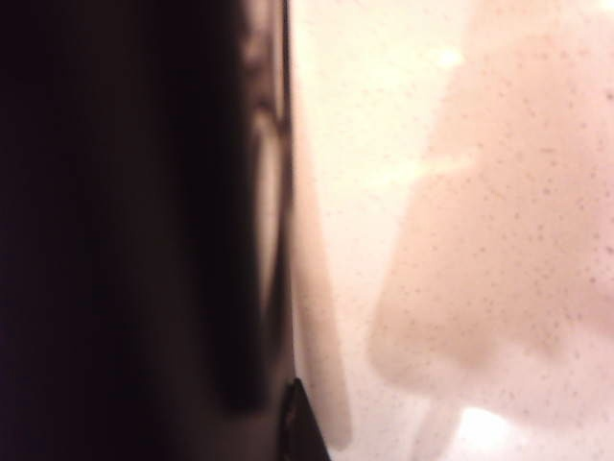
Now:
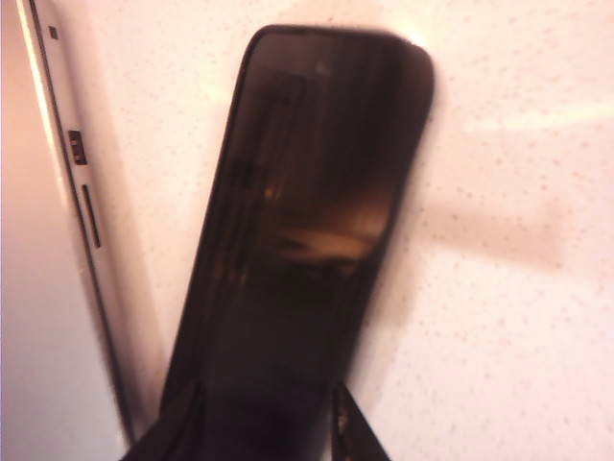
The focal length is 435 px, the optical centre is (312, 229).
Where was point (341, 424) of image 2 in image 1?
on the gripper
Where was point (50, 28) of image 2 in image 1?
out of view
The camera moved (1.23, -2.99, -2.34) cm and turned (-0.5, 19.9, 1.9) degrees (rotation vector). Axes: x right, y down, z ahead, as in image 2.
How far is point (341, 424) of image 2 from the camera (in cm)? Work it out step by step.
In image 1: it moves with the camera, so can't triangulate
Estimated depth ≈ 8.3 cm
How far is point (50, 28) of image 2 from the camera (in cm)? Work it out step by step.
In image 1: out of view, so can't triangulate
Estimated depth ≈ 16.2 cm
